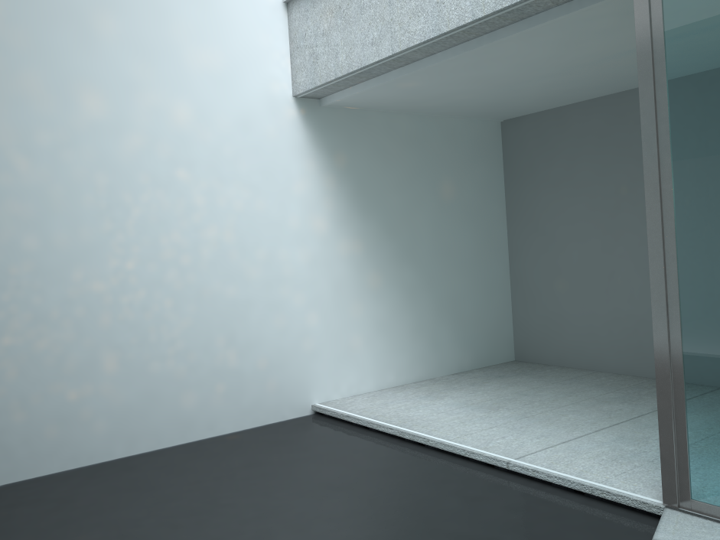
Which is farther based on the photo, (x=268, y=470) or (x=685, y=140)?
(x=268, y=470)

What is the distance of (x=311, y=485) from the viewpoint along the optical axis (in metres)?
3.17

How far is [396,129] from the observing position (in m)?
4.97

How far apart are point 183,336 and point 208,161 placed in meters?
1.06

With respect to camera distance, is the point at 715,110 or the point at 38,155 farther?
the point at 38,155

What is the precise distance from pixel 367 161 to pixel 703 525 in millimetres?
3149

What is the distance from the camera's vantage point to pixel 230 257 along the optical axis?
4178 millimetres

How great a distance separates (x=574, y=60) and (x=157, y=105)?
2394mm

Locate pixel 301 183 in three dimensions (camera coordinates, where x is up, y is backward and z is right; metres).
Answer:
(0.58, -4.49, -0.39)

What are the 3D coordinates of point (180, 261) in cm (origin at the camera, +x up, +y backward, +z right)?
(5, -399, -106)

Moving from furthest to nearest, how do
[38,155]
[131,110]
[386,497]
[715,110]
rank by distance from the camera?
[131,110]
[38,155]
[386,497]
[715,110]

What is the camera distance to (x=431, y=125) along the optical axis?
5171 mm

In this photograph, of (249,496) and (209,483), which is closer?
(249,496)

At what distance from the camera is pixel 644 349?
475 cm

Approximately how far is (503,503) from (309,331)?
2004 millimetres

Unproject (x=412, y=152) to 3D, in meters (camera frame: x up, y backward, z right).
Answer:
(0.88, -5.06, 0.40)

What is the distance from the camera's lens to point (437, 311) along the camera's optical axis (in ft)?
17.0

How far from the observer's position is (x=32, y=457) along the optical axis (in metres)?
3.52

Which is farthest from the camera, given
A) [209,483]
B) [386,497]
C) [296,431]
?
[296,431]

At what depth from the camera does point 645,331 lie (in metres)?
4.73

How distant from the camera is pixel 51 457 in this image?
357 centimetres

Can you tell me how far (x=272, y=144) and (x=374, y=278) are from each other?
1194 millimetres

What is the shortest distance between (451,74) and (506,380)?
7.35 ft
